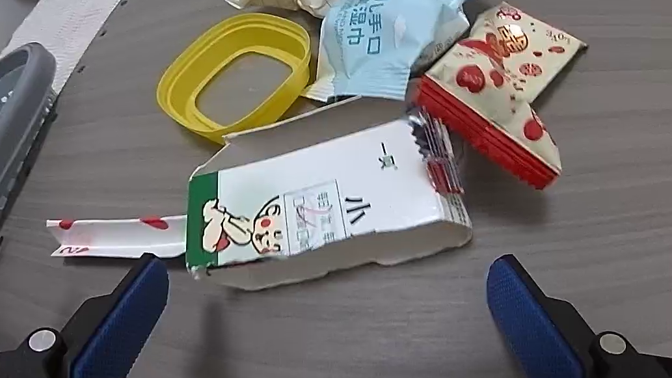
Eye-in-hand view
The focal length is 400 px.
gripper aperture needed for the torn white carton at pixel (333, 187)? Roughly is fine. 5 centimetres.
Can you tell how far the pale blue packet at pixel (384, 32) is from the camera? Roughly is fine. 14 centimetres.
